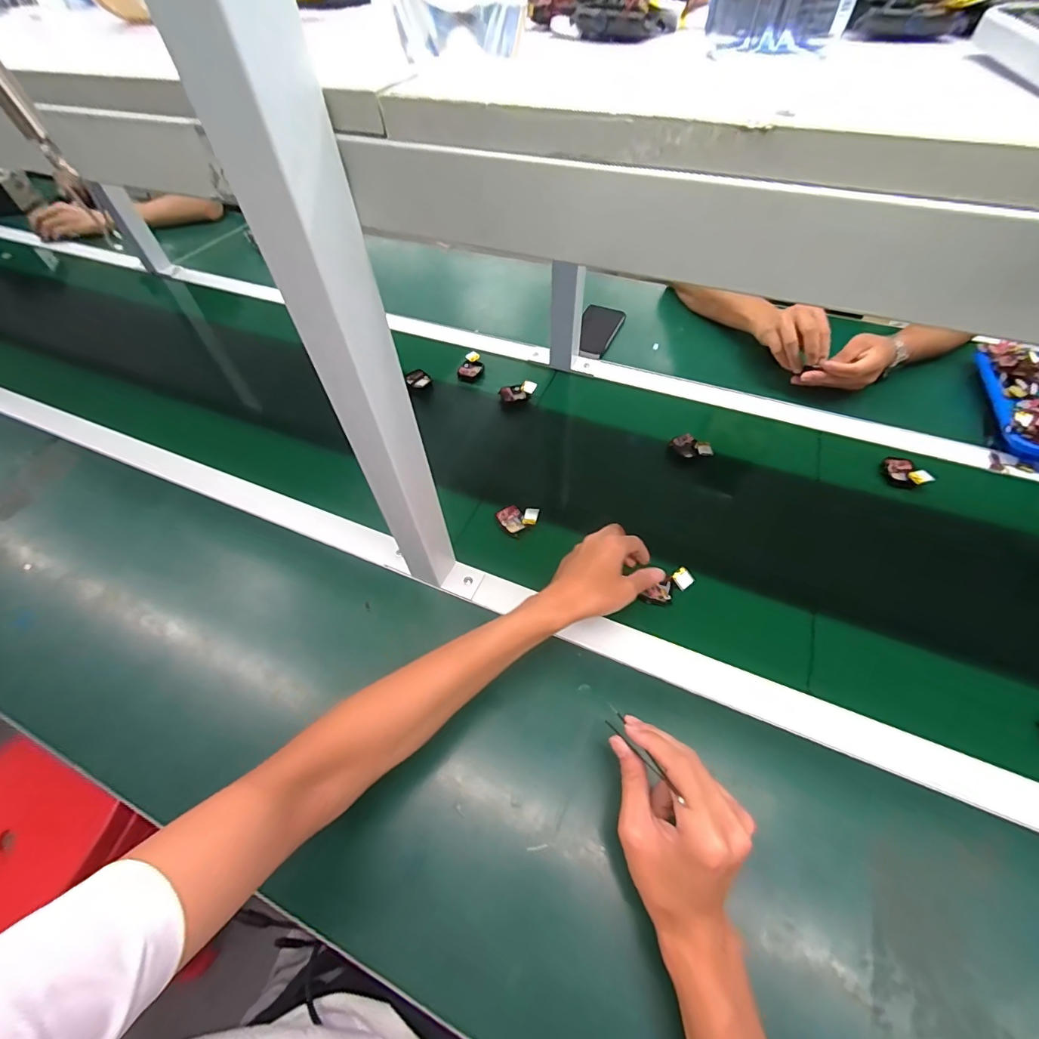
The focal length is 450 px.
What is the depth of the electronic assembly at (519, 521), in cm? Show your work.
Edge pixels: (495, 517), (539, 517)
Physical size: about 5.6 cm
Size in pixels = 539 - 495 = 44 px
Depth = focal length * physical size / size in pixels = 450 * 5.6 / 44 = 57.3 cm
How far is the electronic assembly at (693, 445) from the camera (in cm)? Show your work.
Edge pixels: (672, 438), (712, 456)
Physical size: about 6.2 cm
Size in pixels = sqrt((712 - 672)^2 + (456 - 438)^2) = 44 px
Depth = focal length * physical size / size in pixels = 450 * 6.2 / 44 = 63.4 cm
